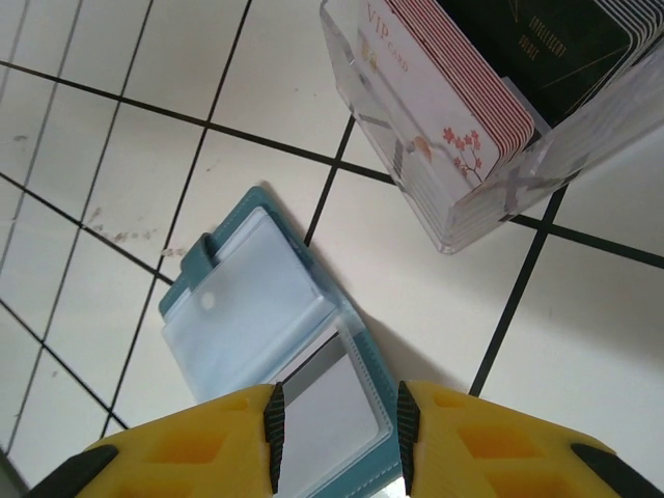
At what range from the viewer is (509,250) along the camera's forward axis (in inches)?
6.39

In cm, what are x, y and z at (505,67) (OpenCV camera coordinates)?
(5.2, -5.5, 12.1)

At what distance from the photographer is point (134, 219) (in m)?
0.280

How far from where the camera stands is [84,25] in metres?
0.339

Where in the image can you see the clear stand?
(488,198)

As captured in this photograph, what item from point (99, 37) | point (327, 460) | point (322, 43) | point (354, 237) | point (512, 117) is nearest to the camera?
point (512, 117)

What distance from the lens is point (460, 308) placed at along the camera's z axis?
169 millimetres

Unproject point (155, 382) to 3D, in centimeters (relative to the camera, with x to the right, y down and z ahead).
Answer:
(-11.0, 8.0, 25.4)

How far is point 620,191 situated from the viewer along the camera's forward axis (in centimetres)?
14.6

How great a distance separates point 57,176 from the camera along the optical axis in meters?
0.336

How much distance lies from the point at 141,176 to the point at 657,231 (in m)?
0.285

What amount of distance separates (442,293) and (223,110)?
0.171 meters

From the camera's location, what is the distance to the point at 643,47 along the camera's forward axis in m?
0.097

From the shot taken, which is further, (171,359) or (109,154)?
(109,154)

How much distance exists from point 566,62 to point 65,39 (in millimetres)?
405

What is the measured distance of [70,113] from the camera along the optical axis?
0.336m

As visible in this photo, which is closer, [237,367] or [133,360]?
[237,367]

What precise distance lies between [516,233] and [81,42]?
374mm
